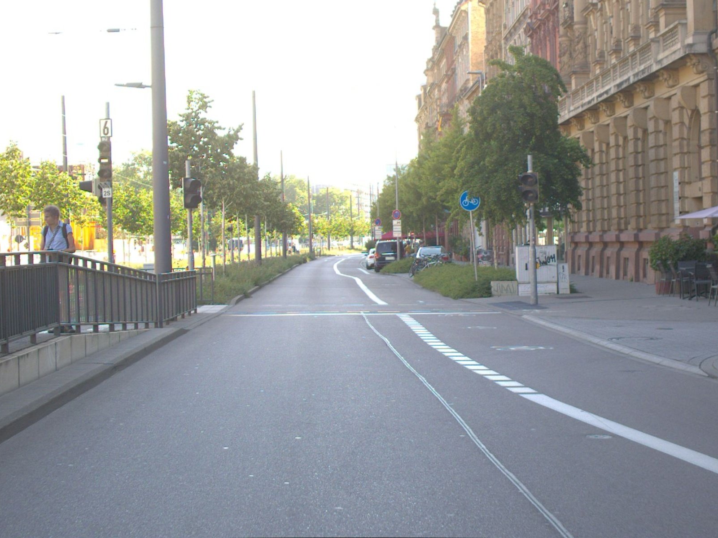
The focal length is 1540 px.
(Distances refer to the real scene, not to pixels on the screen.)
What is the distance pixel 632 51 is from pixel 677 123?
7.82m

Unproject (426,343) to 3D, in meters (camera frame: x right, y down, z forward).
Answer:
(0.99, 1.09, 22.69)

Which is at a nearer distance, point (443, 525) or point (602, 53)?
point (443, 525)

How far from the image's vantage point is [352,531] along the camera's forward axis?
26.6 ft

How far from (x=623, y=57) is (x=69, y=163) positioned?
104 ft

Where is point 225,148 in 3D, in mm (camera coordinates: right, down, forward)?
(-4001, -3612, 46131)

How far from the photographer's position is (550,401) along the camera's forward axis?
14.7 metres

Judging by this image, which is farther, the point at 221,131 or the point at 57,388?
the point at 221,131

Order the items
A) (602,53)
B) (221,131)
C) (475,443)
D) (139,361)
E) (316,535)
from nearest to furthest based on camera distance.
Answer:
(316,535)
(475,443)
(139,361)
(221,131)
(602,53)

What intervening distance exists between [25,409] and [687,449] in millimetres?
5402

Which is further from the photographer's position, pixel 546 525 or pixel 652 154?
pixel 652 154

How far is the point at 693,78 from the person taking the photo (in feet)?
142

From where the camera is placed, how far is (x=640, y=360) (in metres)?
19.6

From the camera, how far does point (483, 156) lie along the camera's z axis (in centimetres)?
5537

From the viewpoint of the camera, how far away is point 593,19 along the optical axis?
6018cm

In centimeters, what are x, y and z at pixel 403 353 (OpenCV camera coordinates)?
(60, 113, 2078)

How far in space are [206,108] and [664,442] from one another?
3570 cm

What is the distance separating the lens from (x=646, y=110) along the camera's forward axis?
48601 mm

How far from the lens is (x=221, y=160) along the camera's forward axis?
151 ft

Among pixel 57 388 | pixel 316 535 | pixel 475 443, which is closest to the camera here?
pixel 316 535

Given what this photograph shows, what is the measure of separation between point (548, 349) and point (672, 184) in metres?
26.5

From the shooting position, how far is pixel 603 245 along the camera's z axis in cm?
6006

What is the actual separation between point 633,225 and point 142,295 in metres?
32.3
